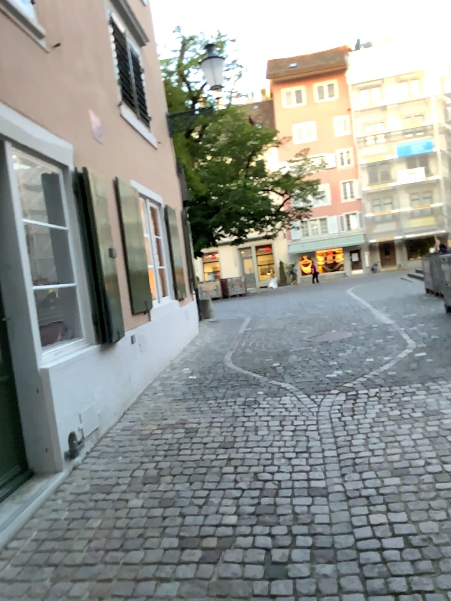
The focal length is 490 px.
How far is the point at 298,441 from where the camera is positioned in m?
3.52

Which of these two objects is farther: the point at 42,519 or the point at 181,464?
the point at 181,464

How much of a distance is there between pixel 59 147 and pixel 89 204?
0.57 meters

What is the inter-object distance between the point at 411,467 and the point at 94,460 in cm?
214

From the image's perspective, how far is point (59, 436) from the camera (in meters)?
3.34

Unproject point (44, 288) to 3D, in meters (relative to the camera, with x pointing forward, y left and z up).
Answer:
(4.00, 1.47, 0.04)

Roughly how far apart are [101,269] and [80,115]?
1.46 m

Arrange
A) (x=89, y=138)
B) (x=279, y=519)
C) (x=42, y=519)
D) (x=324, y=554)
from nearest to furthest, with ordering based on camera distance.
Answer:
(x=324, y=554) < (x=279, y=519) < (x=42, y=519) < (x=89, y=138)

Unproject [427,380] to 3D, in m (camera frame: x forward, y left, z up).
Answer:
(4.53, -1.88, -0.80)

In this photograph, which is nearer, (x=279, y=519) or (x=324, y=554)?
(x=324, y=554)

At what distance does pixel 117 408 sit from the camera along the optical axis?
4539mm

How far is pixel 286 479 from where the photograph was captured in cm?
296

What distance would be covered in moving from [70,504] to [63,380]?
2.89 feet

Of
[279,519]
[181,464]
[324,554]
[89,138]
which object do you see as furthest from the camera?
[89,138]

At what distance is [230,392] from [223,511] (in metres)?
2.33

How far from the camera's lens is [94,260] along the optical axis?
4230 mm

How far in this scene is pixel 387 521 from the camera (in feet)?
7.81

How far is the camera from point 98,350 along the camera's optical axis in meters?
4.23

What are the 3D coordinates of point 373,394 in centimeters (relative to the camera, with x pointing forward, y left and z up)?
(433, -132, -89)

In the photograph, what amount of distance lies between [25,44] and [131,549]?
327cm

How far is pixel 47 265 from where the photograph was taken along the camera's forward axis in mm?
3969

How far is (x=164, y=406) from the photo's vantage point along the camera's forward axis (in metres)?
4.71
